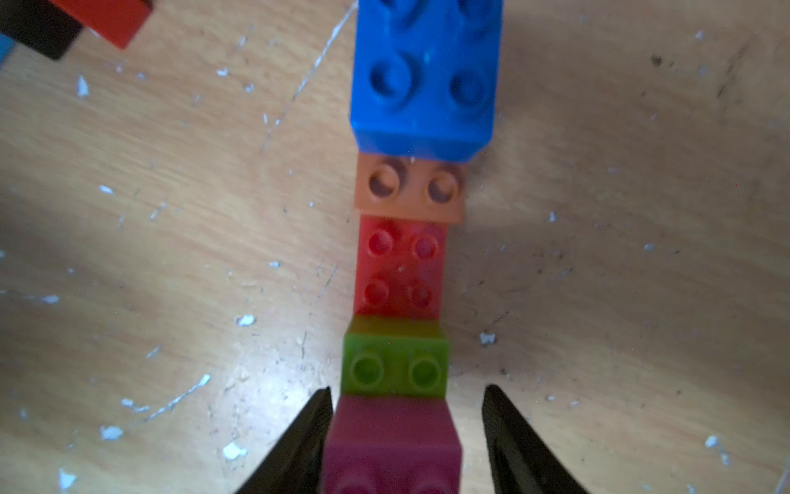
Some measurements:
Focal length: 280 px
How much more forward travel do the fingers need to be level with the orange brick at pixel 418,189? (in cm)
Around 2.4 cm
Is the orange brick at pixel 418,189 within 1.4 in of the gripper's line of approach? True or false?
False
